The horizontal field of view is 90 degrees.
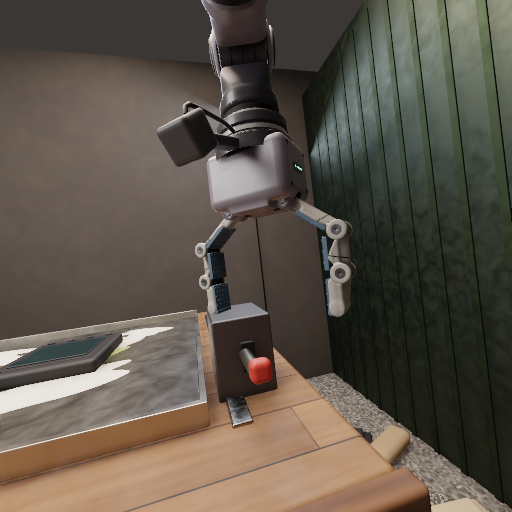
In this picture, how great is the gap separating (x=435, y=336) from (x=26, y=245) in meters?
2.144

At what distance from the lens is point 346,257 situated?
18.9cm

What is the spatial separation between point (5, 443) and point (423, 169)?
1.366 m

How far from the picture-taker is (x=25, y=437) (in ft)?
1.192

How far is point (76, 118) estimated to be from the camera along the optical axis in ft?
5.105

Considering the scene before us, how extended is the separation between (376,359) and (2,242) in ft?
7.246

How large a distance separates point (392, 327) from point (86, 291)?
1.734 m

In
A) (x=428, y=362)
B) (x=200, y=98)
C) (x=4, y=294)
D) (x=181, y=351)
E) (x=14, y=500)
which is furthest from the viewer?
(x=200, y=98)

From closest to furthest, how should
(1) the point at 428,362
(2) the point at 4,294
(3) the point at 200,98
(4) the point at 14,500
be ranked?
(4) the point at 14,500 → (1) the point at 428,362 → (2) the point at 4,294 → (3) the point at 200,98

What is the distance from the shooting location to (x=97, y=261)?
5.113 feet

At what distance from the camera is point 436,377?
107.1 cm

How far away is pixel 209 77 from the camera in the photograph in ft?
5.789

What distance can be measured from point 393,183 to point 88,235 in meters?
1.708

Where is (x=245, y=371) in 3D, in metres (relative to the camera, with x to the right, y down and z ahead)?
(-0.017, 0.188, 0.416)

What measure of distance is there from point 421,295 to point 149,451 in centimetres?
114.8

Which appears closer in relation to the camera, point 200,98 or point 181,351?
point 181,351

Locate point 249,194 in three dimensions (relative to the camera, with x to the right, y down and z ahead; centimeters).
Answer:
(-0.5, -4.9, 20.5)

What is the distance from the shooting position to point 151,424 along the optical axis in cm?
33.5

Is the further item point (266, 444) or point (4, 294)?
point (4, 294)

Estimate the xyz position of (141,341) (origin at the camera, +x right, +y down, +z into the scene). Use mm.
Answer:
(-353, 264, 787)

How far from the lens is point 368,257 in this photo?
4.596ft

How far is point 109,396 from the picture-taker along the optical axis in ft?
1.499

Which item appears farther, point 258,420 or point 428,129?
point 428,129
